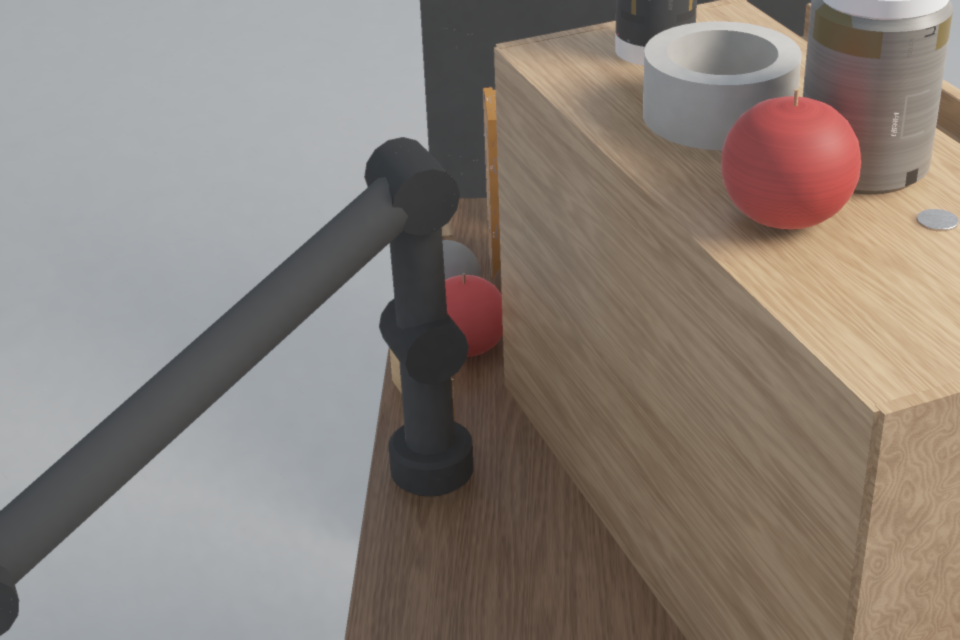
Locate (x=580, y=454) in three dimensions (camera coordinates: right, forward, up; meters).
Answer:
(0.080, 1.214, -0.108)

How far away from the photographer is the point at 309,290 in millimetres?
1041

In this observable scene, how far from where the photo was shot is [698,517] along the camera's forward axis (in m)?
1.023

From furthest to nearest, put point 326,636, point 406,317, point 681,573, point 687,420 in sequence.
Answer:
1. point 326,636
2. point 406,317
3. point 681,573
4. point 687,420

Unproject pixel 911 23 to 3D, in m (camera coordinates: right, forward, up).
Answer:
(0.256, 0.901, 0.176)

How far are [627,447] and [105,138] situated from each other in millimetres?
2984

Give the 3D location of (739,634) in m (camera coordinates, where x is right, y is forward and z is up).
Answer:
(0.172, 1.005, -0.208)

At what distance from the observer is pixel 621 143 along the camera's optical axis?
1038mm

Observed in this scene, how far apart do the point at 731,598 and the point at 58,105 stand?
3364 mm

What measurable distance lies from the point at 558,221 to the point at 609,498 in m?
0.219

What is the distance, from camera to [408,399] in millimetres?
1202

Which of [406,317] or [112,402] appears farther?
[112,402]

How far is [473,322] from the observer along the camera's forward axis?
4.445ft

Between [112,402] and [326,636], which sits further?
[112,402]

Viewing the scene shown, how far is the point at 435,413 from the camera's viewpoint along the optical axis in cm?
120.4

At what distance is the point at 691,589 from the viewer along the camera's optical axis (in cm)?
106.4

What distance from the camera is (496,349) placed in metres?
1.407

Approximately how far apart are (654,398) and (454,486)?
0.248 metres

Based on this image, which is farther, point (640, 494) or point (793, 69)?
point (640, 494)

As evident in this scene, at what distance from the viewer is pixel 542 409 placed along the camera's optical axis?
1.277 m

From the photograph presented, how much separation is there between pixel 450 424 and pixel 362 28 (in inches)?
130.31

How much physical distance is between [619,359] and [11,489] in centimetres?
188.2

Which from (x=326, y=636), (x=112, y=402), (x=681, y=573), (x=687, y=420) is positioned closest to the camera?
(x=687, y=420)
